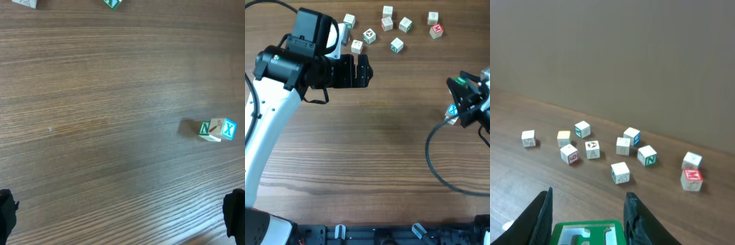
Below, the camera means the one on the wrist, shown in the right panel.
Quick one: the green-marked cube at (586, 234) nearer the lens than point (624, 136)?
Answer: Yes
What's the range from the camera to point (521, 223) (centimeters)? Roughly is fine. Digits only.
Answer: 6
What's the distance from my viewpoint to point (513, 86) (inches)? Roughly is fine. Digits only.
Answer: 31
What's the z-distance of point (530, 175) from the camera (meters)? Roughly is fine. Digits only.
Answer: 0.47
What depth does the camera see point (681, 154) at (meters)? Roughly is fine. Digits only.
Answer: 0.54
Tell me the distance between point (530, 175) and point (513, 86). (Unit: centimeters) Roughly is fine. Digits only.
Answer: 44
